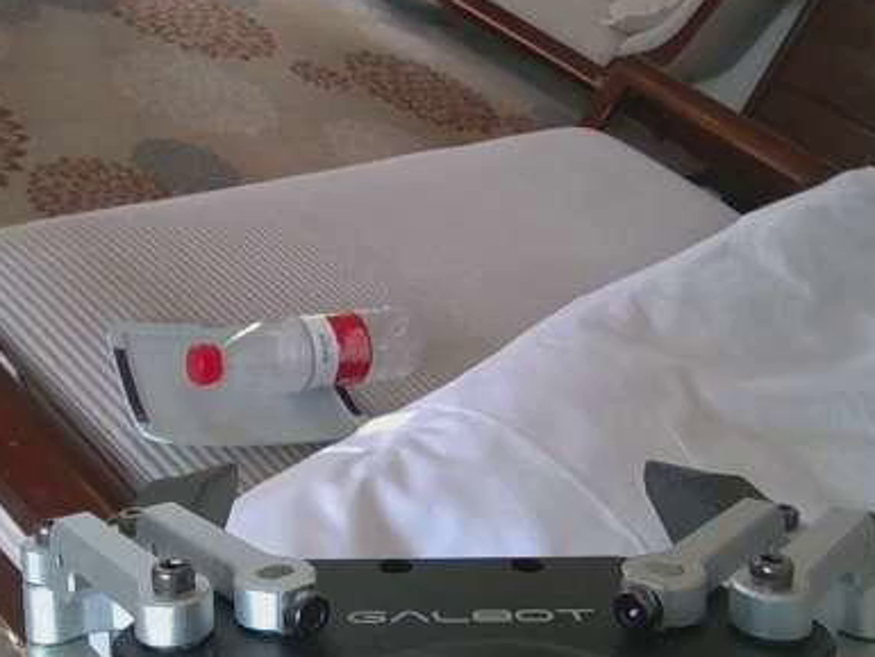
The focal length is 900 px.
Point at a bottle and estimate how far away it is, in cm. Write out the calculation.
Location: (369, 344)
Endpoints: (297, 318), (305, 390)
Size in the image = sqrt((305 - 297)^2 + (390 - 318)^2) = 72 px
Actual size: about 5.9 cm
Distance from the camera = focal length * actual size / size in the image = 900 * 5.9 / 72 = 73.8 cm
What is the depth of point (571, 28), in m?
3.150
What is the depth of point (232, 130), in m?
2.215
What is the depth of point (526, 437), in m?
0.473
